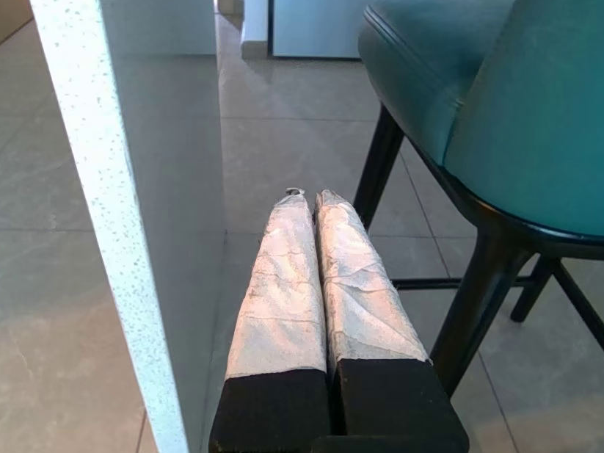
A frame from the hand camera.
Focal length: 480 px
**Question:** Give me the range from the camera to the surface at x=558, y=0. (in cm)
**Answer:** 26.0 centimeters

**Question:** Guess how far the surface at x=566, y=92 is from the lens. (in cm)
**Answer:** 27.6 centimeters

**Question:** Give me the depth of the surface at x=13, y=39. (in cm)
**Answer:** 208.8 centimeters

**Question:** Under 100 centimeters from the camera, the surface at x=14, y=3?
**Answer:** Nope

**Question:** Along the viewing direction, how far away is the surface at x=186, y=385? (in cm)
**Answer:** 59.6 centimeters

**Question:** Could you check if the surface at x=533, y=326 is closer to the camera than 250 centimeters?
**Answer:** Yep

**Question:** Please give distance of the surface at x=575, y=424 from the surface at x=558, y=0. (in cm)
**Answer:** 81.0 centimeters

